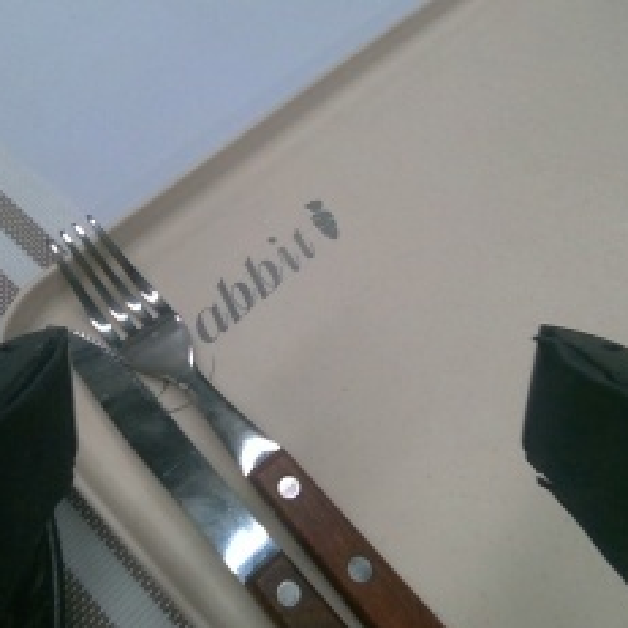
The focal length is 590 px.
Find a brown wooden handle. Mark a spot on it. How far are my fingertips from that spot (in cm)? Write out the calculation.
Where the fingertips would meet: pixel (290, 365), depth ≈ 11.4 cm
Brown wooden handle: pixel (392, 613), depth ≈ 14.5 cm
Ahead = object depth − fingertip depth = 14.5 − 11.4 = 3.1 cm
Right of the fingertips ≈ 2.8 cm
Down from the fingertips ≈ 6.3 cm
Total distance = √(ahead² + right² + down²) = √(3.1² + 2.8² + 6.3²) = 7.6 cm
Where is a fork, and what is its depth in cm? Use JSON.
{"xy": [140, 327], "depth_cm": 20.1}
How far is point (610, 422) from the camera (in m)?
0.077
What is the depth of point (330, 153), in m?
0.241
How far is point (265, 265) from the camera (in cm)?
21.3
